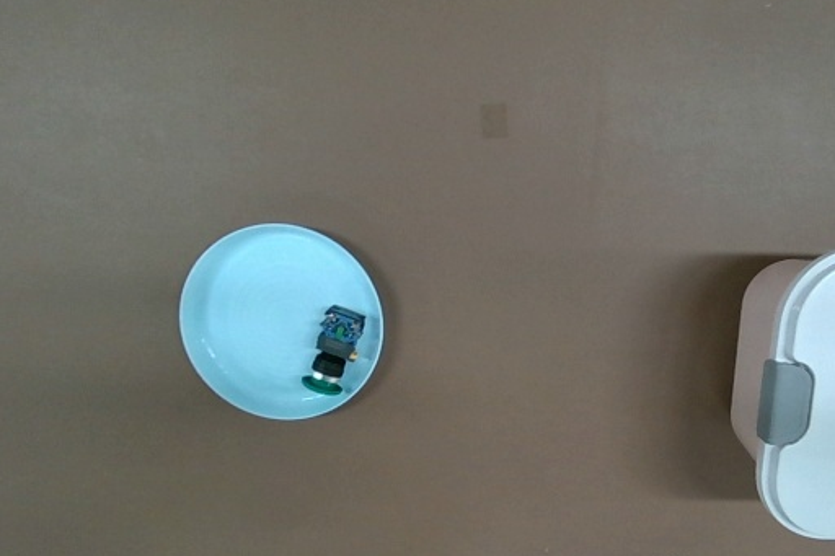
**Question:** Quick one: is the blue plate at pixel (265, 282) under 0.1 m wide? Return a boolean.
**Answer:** false

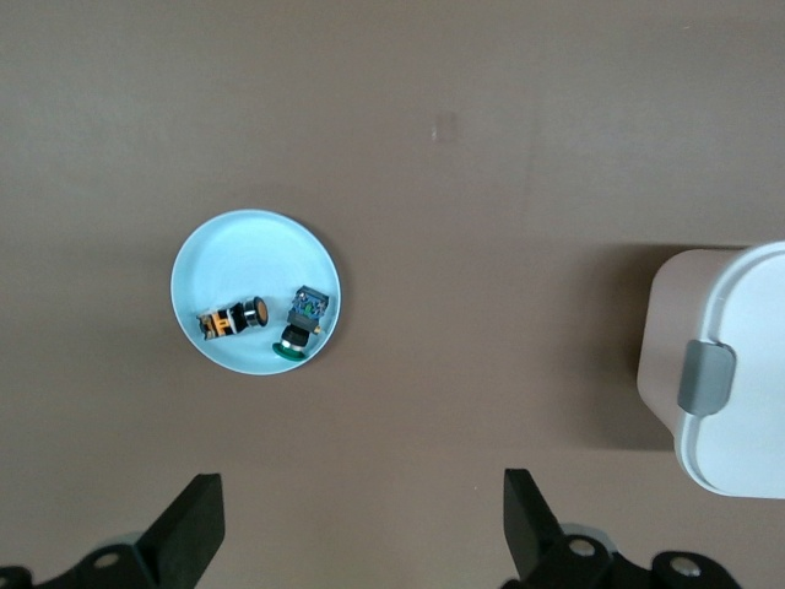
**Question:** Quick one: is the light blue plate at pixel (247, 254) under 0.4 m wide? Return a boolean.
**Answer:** true

